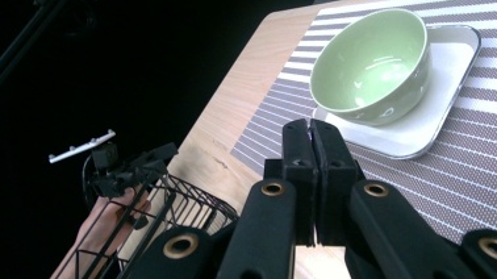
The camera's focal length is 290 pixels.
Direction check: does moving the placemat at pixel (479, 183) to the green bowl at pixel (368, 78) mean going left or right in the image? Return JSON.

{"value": "left"}

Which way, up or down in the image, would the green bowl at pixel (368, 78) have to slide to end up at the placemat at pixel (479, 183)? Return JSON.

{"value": "down"}

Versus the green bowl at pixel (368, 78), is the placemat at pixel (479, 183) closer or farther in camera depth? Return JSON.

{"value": "closer"}

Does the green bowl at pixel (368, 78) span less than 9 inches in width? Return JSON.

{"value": true}

